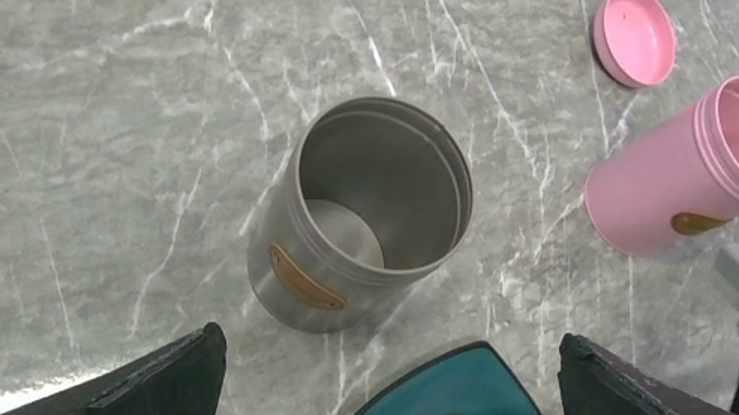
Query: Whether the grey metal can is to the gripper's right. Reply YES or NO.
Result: NO
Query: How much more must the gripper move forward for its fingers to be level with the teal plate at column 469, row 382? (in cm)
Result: approx. 14.4 cm
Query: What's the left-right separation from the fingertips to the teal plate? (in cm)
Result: right 4.8 cm
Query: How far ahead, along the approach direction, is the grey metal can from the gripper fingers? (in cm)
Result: approx. 23.5 cm
